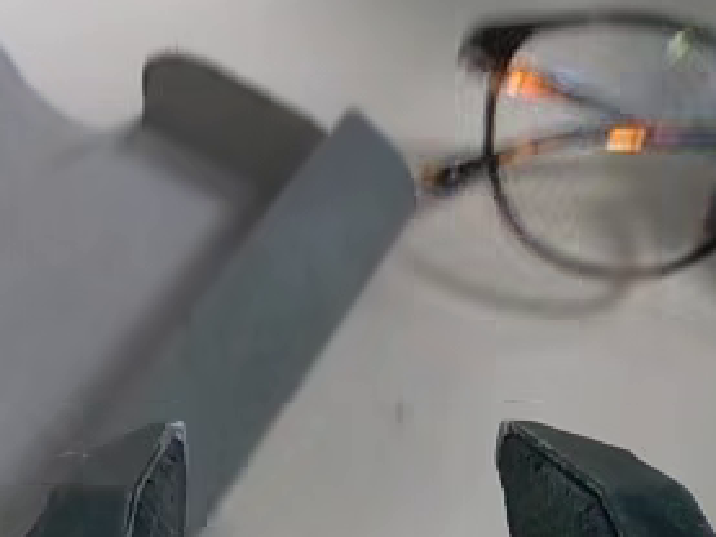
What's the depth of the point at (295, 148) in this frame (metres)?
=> approx. 0.190 metres
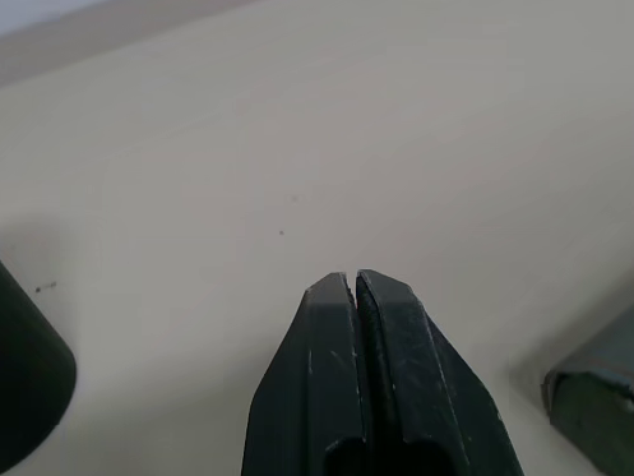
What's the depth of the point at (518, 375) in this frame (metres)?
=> approx. 0.138 metres
